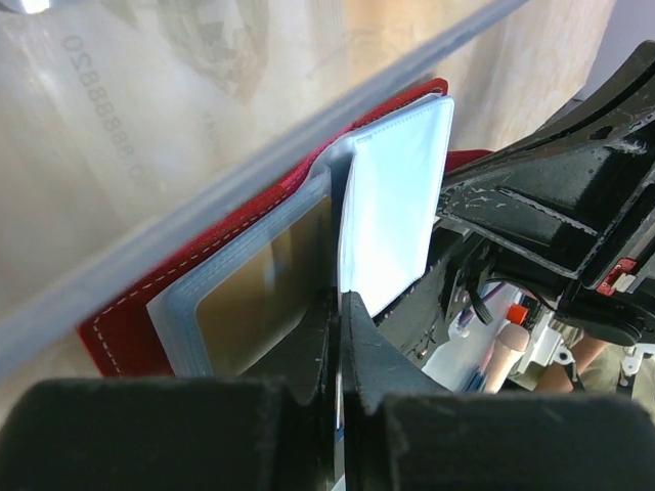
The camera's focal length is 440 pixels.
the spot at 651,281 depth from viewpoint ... 290 mm
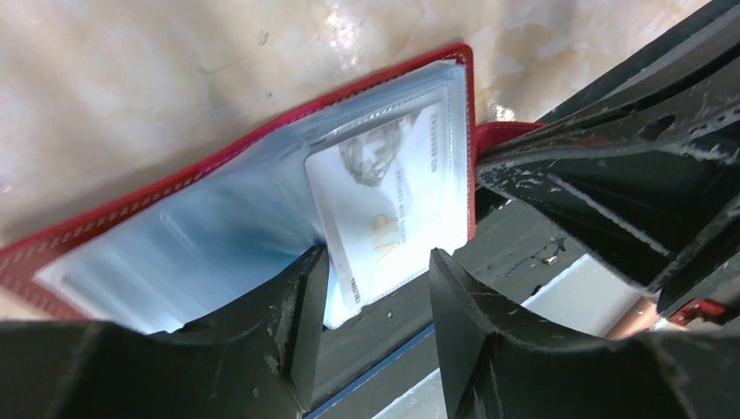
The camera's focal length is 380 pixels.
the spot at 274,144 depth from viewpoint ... 115 mm
